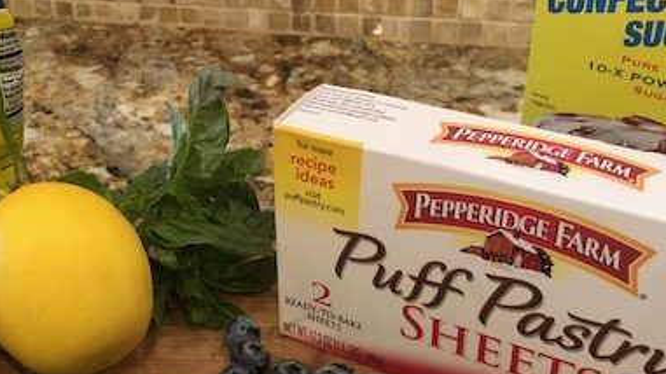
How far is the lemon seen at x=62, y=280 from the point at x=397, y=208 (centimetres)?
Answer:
11.1 centimetres
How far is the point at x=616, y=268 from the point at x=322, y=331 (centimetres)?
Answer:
11.5 centimetres
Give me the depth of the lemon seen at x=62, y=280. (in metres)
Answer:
0.454 metres
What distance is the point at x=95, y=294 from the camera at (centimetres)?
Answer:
45.9 centimetres
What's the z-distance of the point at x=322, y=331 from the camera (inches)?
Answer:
19.5 inches
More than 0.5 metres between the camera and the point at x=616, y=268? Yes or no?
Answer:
No
